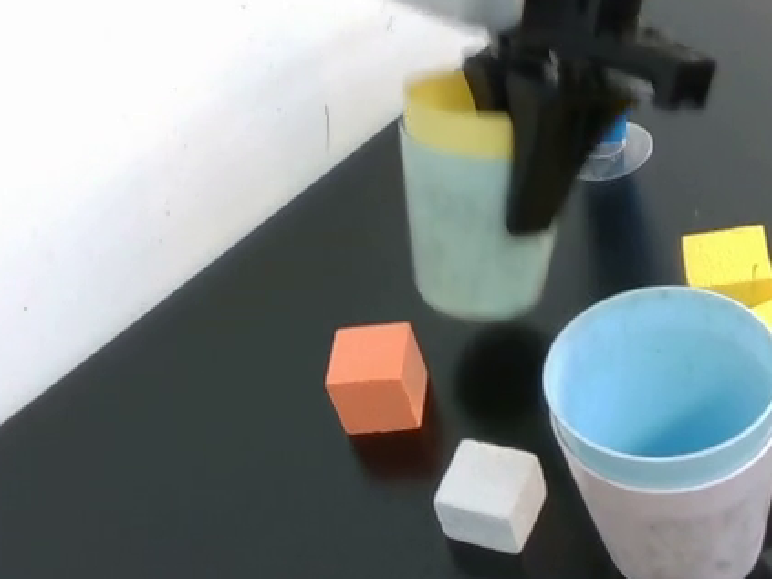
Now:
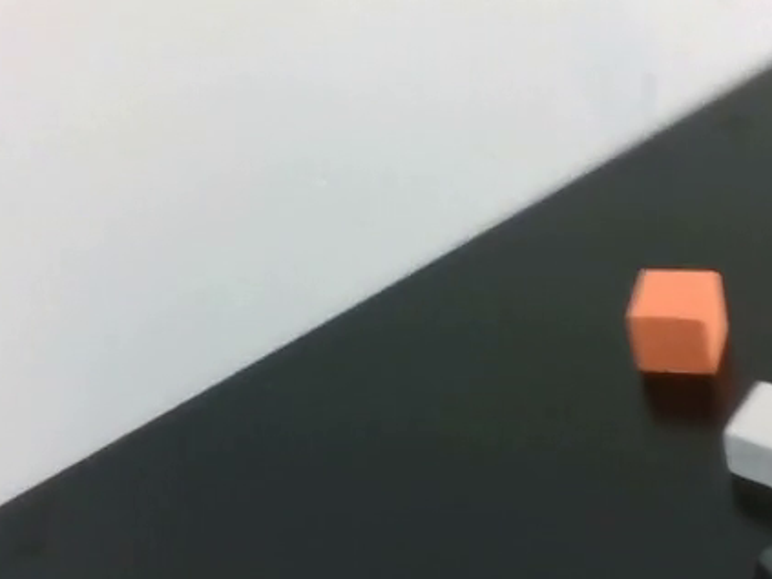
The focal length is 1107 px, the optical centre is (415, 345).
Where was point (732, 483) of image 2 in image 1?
[450, 547]
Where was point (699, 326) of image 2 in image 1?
[398, 384]
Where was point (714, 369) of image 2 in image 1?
[419, 424]
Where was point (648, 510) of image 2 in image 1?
out of view
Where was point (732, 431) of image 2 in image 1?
[442, 499]
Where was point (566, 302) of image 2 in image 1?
[268, 364]
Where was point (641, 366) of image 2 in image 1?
[349, 429]
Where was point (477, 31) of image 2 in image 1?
[130, 86]
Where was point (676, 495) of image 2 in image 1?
[395, 571]
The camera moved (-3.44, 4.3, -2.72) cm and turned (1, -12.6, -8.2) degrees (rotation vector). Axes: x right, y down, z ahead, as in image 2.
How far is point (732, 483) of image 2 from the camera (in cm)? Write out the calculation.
Same point in image 1: (450, 547)
Lens distortion: small
Without the rotation = (450, 547) rotated by (-1, 12.6, 8.2) degrees = (667, 594)
Shift in y = 594 − 483 = 111 px
Pixels from centre = 594 − 345 = 249 px
Depth = (focal length × move down − pixels from centre × move ahead) / shift = (1107 × 4.3 − 249 × (-2.72)) / 111 = (4760.1 − (-677.28)) / 111 = 5437.38 / 111 = 49.0 cm
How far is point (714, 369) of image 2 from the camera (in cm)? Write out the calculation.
Same point in image 1: (419, 424)
Lens distortion: small
Without the rotation = (419, 424) rotated by (-1, 12.6, 8.2) degrees = (653, 463)
Shift in y = 463 − 369 = 94 px
Pixels from centre = 463 − 345 = 118 px
Depth = (focal length × move down − pixels from centre × move ahead) / shift = (1107 × 4.3 − 118 × (-2.72)) / 94 = (4760.1 − (-320.96)) / 94 = 5081.06 / 94 = 54.1 cm
